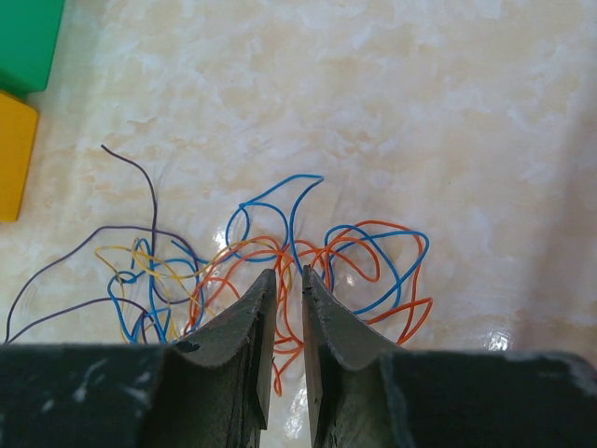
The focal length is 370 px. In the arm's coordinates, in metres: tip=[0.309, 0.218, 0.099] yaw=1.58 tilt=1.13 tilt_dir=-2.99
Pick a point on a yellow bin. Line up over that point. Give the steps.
Yellow bin: pixel (17, 117)
Spot straight below the gripper: (329, 289)
Error right in the picture ≈ -0.257 m
Error up in the picture ≈ 0.142 m
Picture right, in the arm's axes = (cos(yaw), sin(yaw)) = (cos(1.58), sin(1.58)) = (-0.009, 1.000)
Picture up, in the arm's axes = (-sin(yaw), cos(yaw)) = (-1.000, -0.009)
Move = error right × picture right + error up × picture up = -0.257 × (-0.009, 1.000) + 0.142 × (-1.000, -0.009) = (-0.140, -0.258) m
Target = tip + move = (0.309, 0.218) + (-0.140, -0.258) = (0.169, -0.040) m
Distance to move = √((-0.140)² + (-0.258)²) = 0.294 m
Lined up to begin with (within 0.02 m)? 0.294 ≥ 0.02, so no
